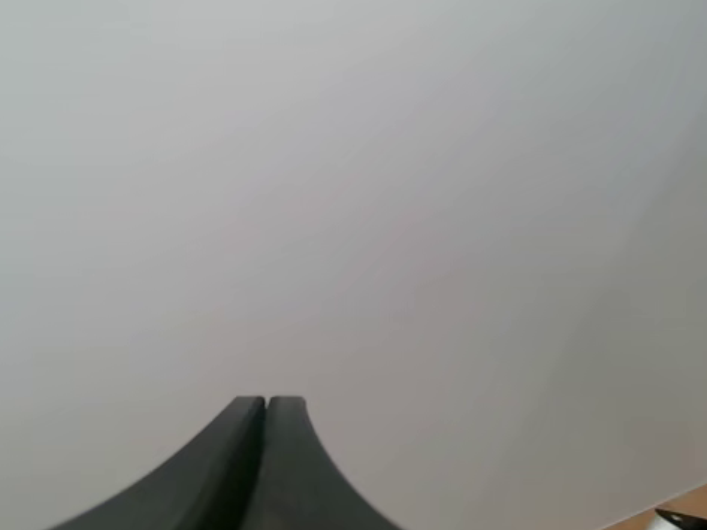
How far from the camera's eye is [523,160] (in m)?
0.520

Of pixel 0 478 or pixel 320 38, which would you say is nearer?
pixel 320 38

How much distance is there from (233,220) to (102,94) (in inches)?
6.05

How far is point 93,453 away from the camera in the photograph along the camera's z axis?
58.3cm

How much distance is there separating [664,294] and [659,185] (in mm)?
107

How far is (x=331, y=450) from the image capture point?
594 mm

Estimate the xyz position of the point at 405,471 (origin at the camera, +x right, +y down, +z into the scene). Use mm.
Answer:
(54, 215, 605)

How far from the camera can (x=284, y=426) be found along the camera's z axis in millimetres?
109

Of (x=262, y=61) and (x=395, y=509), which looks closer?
(x=262, y=61)

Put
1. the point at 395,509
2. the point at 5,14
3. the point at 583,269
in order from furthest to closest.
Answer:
the point at 395,509 > the point at 583,269 > the point at 5,14

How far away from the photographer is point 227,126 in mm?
499

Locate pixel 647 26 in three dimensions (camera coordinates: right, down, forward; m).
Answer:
(0.245, -0.200, 0.494)

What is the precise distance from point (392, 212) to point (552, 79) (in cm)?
17.6

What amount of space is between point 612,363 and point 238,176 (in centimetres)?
40.4

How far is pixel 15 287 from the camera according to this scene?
53.2 cm

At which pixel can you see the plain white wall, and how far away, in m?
(365,144), 0.509 m

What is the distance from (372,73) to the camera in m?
0.492

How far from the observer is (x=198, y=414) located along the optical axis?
1.889ft
